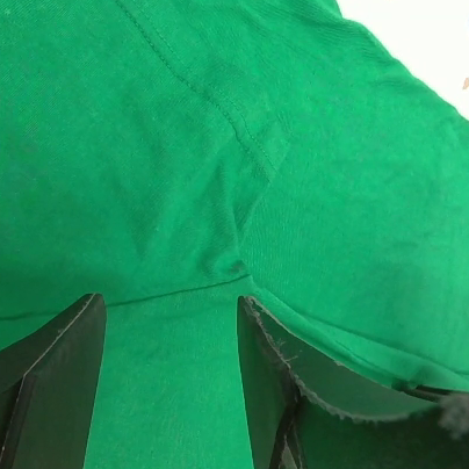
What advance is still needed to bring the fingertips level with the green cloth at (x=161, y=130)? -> 8.5cm
